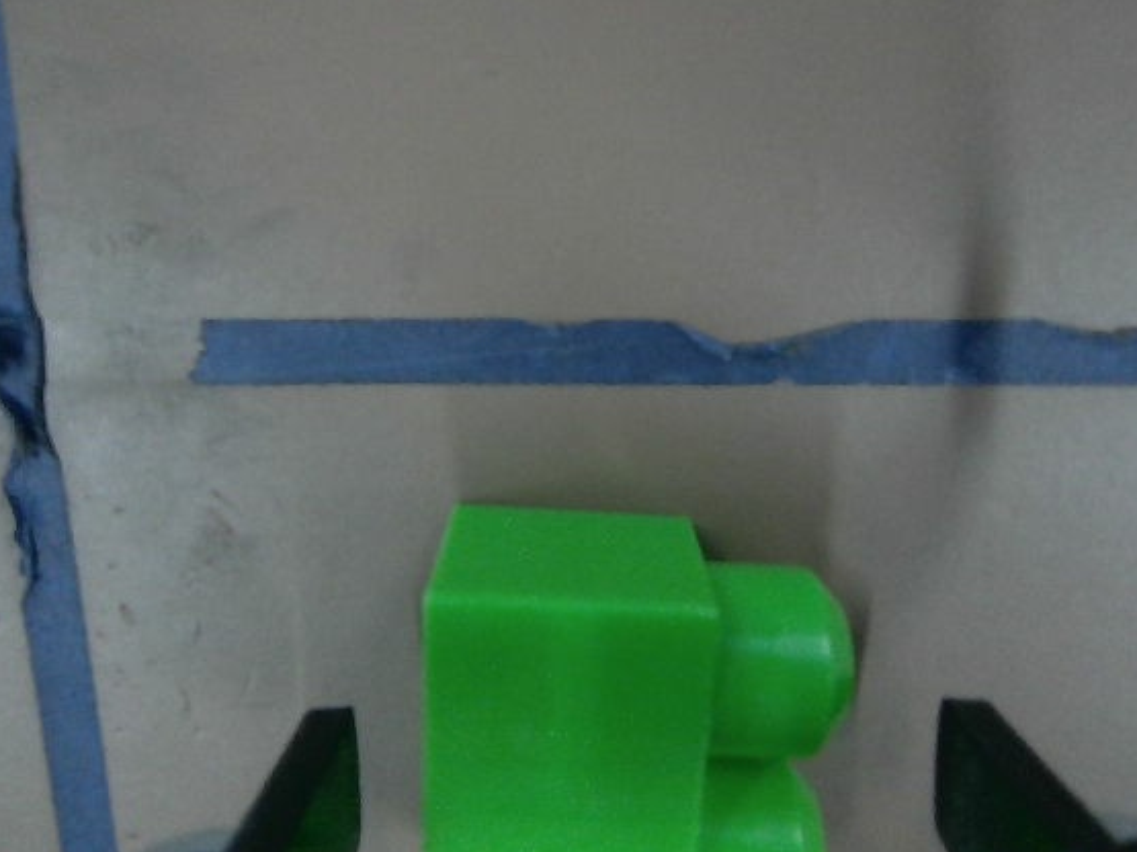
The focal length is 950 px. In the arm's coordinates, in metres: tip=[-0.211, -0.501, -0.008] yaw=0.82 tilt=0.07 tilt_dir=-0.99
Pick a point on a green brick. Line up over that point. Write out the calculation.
Green brick: pixel (588, 693)
Going straight down, the gripper lands at: (641, 725)
Gap right in the picture ≈ -0.008 m
Gap up in the picture ≈ 0.024 m
Picture right, in the arm's axes = (cos(yaw), sin(yaw)) = (cos(0.82), sin(0.82)) = (0.682, 0.731)
Picture up, in the arm's axes = (-sin(yaw), cos(yaw)) = (-0.731, 0.682)
Move = gap right × picture right + gap up × picture up = -0.008 × (0.682, 0.731) + 0.024 × (-0.731, 0.682) = (-0.023, 0.011) m
New position = tip + move = (-0.211, -0.501) + (-0.023, 0.011) = (-0.234, -0.490) m
Length of the move = √((-0.023)² + 0.011²) = 0.025 m
Already lined up (within 0.02 m)? 0.025 ≥ 0.02, so no
